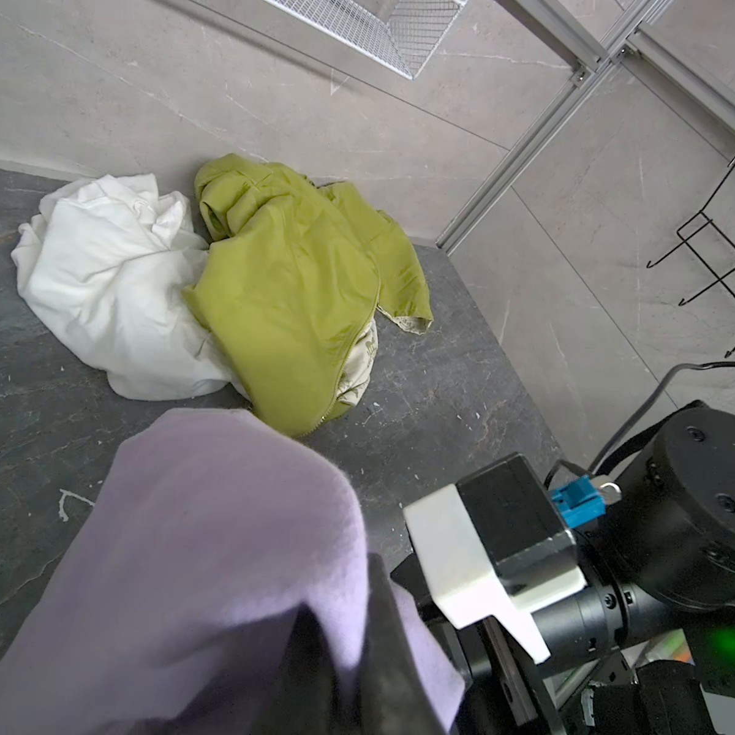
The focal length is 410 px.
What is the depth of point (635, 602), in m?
0.189
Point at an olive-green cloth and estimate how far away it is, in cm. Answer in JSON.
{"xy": [310, 258], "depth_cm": 55.8}
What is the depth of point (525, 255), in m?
0.869
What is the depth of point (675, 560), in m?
0.162
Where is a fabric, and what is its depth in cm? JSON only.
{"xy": [111, 251], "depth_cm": 44.1}
